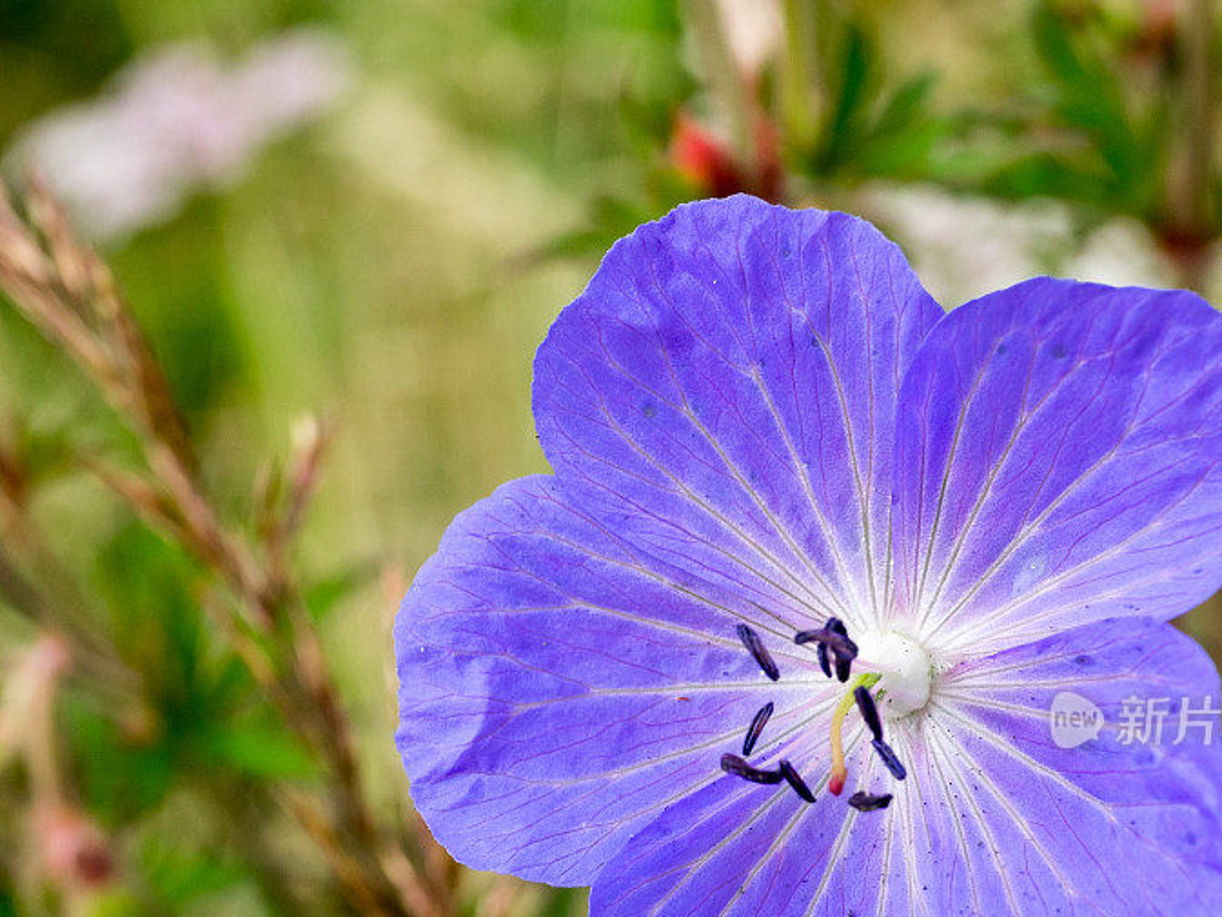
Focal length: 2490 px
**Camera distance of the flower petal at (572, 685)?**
11.0 cm

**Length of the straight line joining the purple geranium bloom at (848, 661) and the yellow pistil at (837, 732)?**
0.4 cm

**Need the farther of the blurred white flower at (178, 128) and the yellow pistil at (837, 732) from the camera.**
The blurred white flower

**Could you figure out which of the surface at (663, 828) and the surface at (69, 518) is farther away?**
The surface at (69, 518)

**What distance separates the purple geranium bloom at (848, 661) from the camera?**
10.9 cm

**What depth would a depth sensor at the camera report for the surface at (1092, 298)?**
9.9 cm

